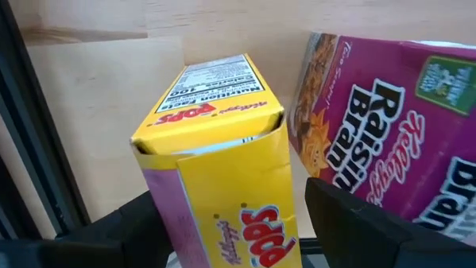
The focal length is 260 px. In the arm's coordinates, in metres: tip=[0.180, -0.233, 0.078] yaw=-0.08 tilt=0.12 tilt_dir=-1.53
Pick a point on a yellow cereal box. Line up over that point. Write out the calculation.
Yellow cereal box: pixel (222, 166)
Spot straight below the gripper: (247, 190)
Error right in the image: about -0.011 m
Error up in the image: about 0.031 m
Image right, in the arm's axes = (cos(yaw), sin(yaw)) = (cos(-0.08), sin(-0.08)) = (0.997, -0.080)
Image up, in the arm's axes = (-sin(yaw), cos(yaw)) = (0.080, 0.997)
Move = error right * image right + error up * image up = -0.011 * (0.997, -0.080) + 0.031 * (0.080, 0.997) = (-0.008, 0.032) m
New position = tip + move = (0.180, -0.233) + (-0.008, 0.032) = (0.172, -0.201) m
Length of the move = sqrt((-0.008)^2 + 0.032^2) = 0.033 m
Lined up before the move (within 0.02 m)? 0.033 >= 0.02, so no
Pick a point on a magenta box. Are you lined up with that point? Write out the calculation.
Magenta box: pixel (388, 136)
Spot straight below the gripper: (247, 190)
Error right in the image: about 0.047 m
Error up in the image: about 0.029 m
Image right, in the arm's axes = (cos(yaw), sin(yaw)) = (cos(-0.08), sin(-0.08)) = (0.997, -0.080)
Image up, in the arm's axes = (-sin(yaw), cos(yaw)) = (0.080, 0.997)
Move = error right * image right + error up * image up = 0.047 * (0.997, -0.080) + 0.029 * (0.080, 0.997) = (0.049, 0.025) m
New position = tip + move = (0.180, -0.233) + (0.049, 0.025) = (0.229, -0.208) m
Length of the move = sqrt(0.049^2 + 0.025^2) = 0.055 m
Lined up (within 0.02 m)? 0.055 >= 0.02, so no
